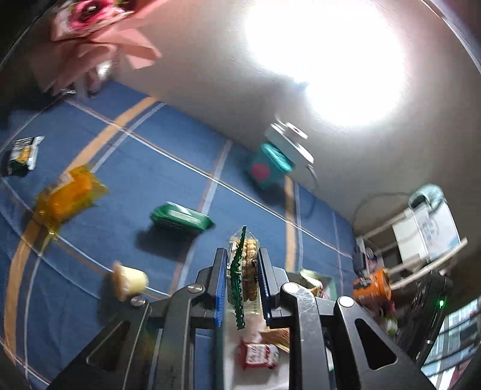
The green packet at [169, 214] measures 3 cm across.
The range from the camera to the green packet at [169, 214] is 23 cm.
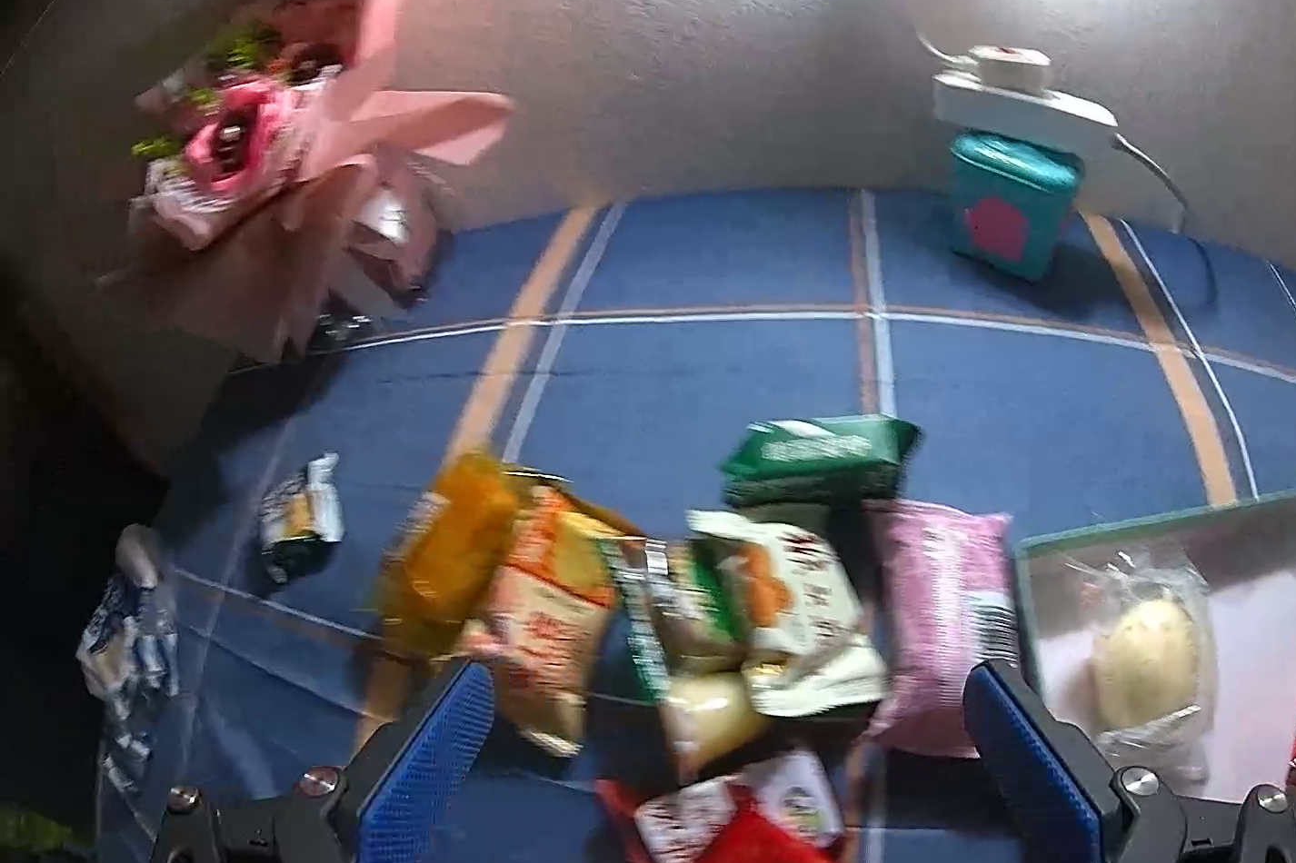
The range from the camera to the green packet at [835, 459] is 22 cm.
